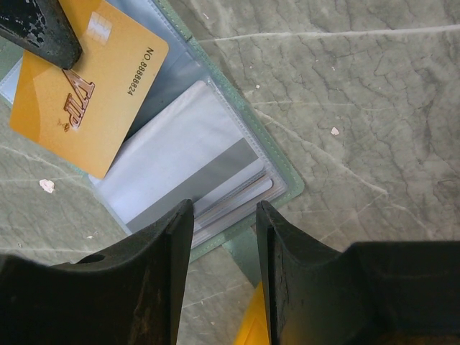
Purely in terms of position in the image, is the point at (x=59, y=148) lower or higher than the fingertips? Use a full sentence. The point at (x=59, y=148) is higher in the image.
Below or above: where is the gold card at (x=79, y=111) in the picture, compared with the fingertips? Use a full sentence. In the picture, the gold card at (x=79, y=111) is above the fingertips.
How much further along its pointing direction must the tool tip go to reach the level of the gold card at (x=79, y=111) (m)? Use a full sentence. Moving straight along its axis, the tool tip reaches the level of the gold card at (x=79, y=111) after 0.027 metres.
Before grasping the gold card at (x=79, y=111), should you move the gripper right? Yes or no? no
